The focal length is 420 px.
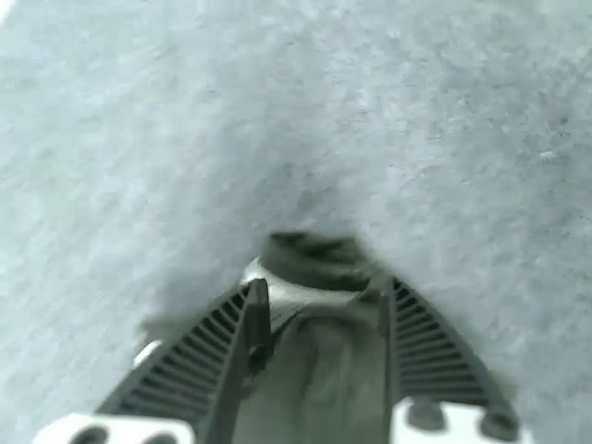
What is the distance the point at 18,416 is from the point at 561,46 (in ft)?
1.235

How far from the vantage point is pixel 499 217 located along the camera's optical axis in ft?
0.730

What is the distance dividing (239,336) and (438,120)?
0.185 metres

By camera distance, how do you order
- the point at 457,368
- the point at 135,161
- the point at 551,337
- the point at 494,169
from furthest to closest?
1. the point at 135,161
2. the point at 494,169
3. the point at 551,337
4. the point at 457,368

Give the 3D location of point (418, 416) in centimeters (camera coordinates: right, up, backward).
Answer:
(2.2, -3.5, -7.5)

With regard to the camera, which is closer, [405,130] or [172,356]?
[172,356]

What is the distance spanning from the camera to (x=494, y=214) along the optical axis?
223 mm

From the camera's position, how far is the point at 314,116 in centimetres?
25.2

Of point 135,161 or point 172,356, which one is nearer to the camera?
point 172,356

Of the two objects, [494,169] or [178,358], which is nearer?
[178,358]

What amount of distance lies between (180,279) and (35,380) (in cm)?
10.3

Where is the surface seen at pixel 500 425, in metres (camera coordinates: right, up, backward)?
(0.037, -0.036, -0.075)

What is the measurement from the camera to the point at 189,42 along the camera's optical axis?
0.279 meters

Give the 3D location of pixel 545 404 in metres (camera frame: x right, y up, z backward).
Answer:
(0.121, -0.087, -0.201)

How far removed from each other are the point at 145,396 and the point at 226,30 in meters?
0.251

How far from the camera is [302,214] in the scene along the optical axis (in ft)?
0.787

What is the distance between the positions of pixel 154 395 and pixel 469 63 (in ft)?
0.793

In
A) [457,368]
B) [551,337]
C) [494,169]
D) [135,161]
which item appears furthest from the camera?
[135,161]

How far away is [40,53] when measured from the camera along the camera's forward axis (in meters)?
0.297

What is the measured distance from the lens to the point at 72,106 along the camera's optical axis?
0.924 ft

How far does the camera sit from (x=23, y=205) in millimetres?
271

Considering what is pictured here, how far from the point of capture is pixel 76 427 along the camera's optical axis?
7.2cm

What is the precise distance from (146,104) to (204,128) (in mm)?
45
